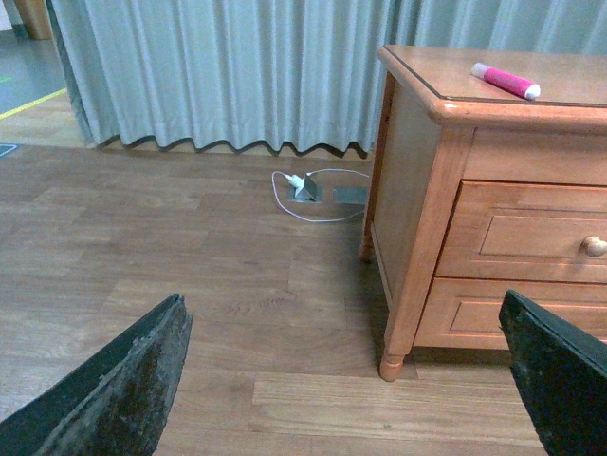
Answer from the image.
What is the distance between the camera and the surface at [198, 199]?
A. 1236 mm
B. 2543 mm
A
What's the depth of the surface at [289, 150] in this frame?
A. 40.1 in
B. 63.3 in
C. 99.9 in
B
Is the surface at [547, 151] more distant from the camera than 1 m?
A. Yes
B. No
B
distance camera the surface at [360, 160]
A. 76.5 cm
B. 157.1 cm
B
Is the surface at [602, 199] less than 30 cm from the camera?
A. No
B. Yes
A
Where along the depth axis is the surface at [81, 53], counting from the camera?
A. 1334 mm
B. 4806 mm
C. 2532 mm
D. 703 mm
A
